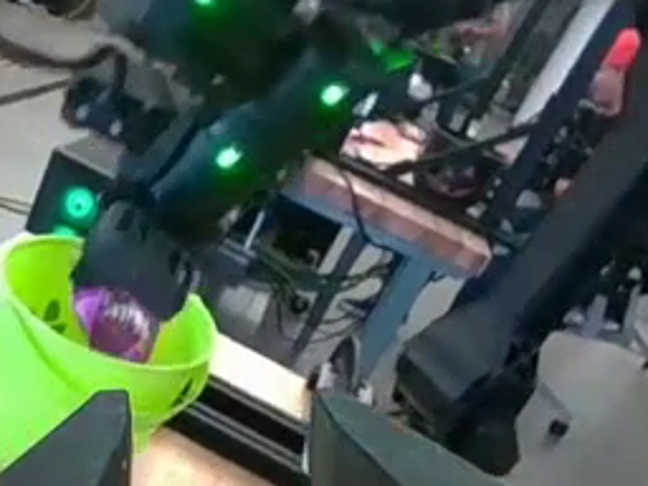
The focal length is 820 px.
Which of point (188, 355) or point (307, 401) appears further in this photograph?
point (307, 401)

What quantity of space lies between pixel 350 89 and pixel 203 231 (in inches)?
4.13

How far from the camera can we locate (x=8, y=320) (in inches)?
17.52

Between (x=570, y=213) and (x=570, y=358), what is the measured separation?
3.924m

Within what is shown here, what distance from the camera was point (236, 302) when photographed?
2.798 metres

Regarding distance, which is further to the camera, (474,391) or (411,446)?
(474,391)

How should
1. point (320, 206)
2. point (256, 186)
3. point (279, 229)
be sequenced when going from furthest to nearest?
point (279, 229), point (320, 206), point (256, 186)

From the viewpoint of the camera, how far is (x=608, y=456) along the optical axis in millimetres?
3455

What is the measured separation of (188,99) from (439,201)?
1.421 m

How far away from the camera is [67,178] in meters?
2.155

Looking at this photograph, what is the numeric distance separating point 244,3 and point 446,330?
32.2 centimetres

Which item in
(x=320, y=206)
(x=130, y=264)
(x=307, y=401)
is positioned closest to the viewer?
(x=130, y=264)

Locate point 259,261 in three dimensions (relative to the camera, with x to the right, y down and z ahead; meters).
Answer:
(-0.224, 0.064, 2.790)

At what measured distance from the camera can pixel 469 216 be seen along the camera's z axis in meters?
1.797

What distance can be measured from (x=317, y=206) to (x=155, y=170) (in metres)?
1.215

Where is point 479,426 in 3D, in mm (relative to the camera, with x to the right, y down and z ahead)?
(102, 125, 583)

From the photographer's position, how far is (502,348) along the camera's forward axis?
1.894 ft

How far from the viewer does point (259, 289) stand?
2.825 m

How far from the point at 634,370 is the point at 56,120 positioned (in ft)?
10.654

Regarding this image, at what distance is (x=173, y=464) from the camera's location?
0.571m

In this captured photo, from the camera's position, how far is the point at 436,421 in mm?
582

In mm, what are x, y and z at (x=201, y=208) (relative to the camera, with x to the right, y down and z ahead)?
(-64, -18, 421)

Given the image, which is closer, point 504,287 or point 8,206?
point 504,287
